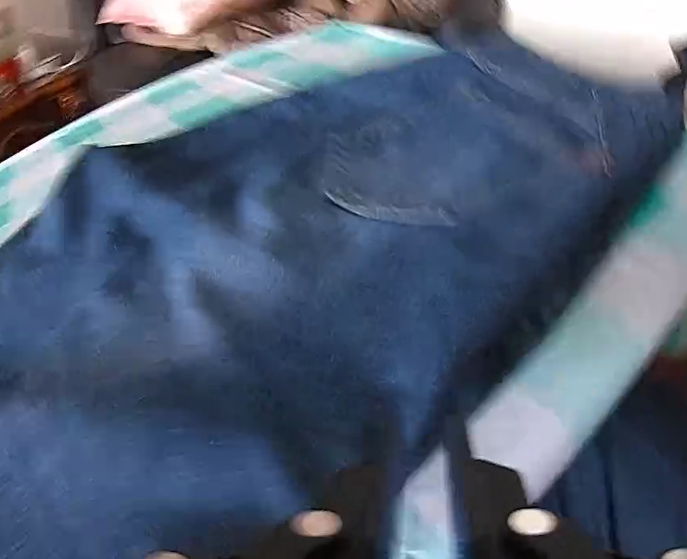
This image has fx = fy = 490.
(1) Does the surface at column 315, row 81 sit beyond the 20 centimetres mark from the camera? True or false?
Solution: true
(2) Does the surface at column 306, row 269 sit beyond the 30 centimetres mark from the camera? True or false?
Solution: false
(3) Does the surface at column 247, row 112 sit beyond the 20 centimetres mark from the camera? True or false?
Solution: true
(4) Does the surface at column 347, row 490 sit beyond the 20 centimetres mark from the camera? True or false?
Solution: false
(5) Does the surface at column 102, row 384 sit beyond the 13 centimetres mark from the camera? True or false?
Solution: true
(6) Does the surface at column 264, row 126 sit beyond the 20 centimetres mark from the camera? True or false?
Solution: true
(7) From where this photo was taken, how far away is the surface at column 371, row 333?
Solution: 18.9 centimetres
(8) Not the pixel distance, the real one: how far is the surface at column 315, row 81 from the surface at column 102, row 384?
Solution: 35.7 centimetres
